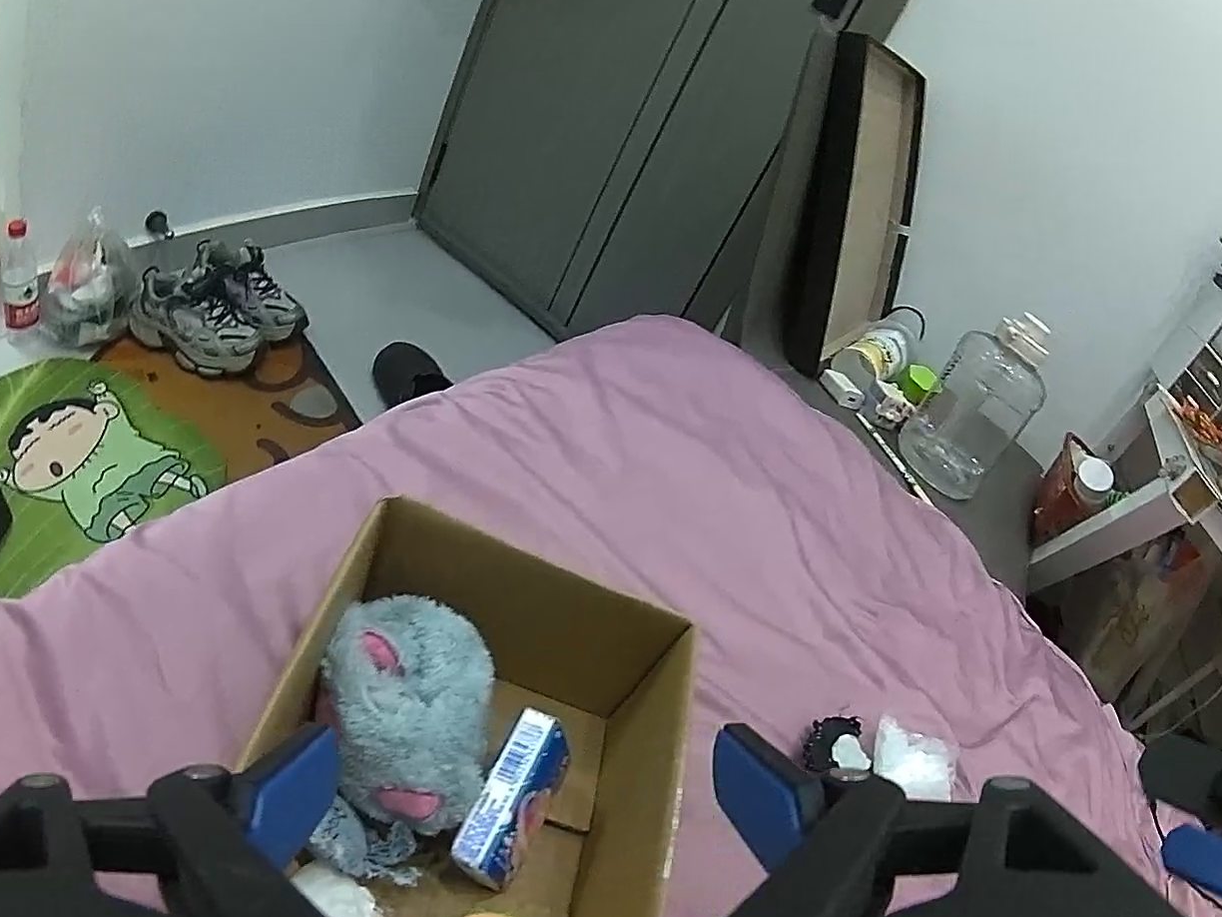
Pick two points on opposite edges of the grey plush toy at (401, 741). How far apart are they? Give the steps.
Real size ≈ 12.1 cm
Edges: (389, 879), (414, 595)
Size in pixels = √((414 - 389)² + (879 - 595)²) = 285 px
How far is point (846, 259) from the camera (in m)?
0.764
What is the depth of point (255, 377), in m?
1.080
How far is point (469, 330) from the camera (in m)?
1.356
